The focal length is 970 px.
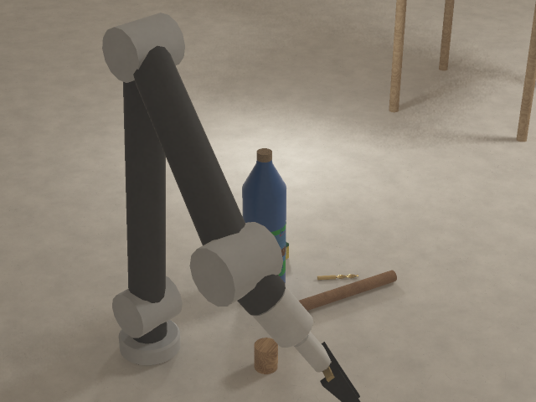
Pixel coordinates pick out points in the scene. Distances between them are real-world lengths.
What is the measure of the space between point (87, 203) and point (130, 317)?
24.81 inches

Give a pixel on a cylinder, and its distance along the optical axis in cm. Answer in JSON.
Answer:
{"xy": [265, 356], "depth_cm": 175.0}

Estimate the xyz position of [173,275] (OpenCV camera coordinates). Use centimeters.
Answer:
(-20.0, 15.9, 205.2)

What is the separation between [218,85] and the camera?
9.731 ft

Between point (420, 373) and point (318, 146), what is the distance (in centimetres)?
95.3

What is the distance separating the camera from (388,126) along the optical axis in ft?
8.886

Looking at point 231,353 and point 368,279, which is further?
point 368,279

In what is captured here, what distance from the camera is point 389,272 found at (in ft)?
6.623

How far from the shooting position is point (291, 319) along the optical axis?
1.353 m

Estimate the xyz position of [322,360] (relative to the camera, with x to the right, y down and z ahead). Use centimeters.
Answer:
(7.7, 22.9, 138.7)

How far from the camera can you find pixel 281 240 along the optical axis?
1938 mm

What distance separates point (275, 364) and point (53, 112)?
1321 mm

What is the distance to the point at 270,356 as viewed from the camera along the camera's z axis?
5.748 ft

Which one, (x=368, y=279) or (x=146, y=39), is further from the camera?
(x=368, y=279)

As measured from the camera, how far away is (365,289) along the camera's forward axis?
78.25 inches

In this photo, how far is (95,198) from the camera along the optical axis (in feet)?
7.700

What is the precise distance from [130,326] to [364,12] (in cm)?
212.6
